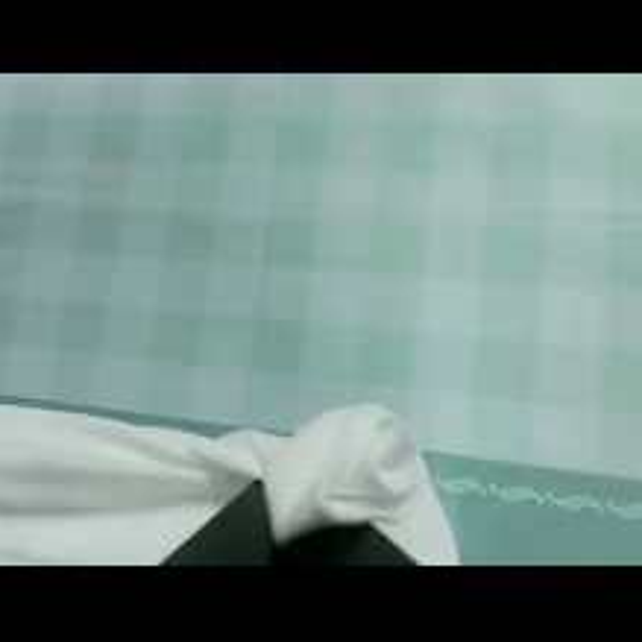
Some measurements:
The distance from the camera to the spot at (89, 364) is 50.7 centimetres.
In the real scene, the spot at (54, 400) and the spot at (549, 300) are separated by 37.1 centimetres, point to point.
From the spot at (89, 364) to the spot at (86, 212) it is 12.4 centimetres.
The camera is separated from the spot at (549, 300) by 46.9 centimetres.
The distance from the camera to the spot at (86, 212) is 53.4 centimetres.
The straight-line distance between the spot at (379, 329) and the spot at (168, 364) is 15.9 centimetres.
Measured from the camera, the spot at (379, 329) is 47.9 centimetres away.
